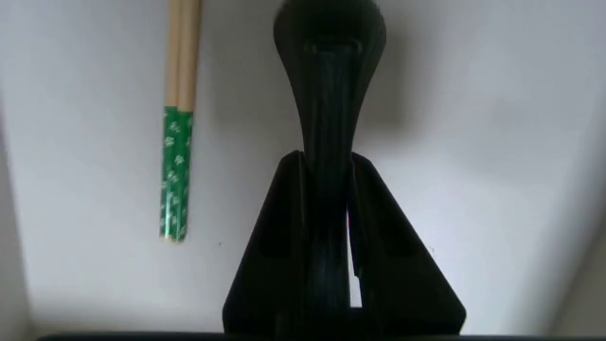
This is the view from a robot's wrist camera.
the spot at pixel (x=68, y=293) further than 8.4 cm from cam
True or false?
True
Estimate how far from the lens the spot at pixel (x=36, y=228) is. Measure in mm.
185 mm
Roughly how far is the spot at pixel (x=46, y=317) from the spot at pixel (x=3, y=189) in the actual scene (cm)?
9.2 cm
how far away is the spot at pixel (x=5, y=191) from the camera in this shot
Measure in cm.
17.6 cm
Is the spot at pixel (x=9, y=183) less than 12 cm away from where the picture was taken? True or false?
False
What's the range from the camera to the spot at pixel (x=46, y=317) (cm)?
20.4 cm
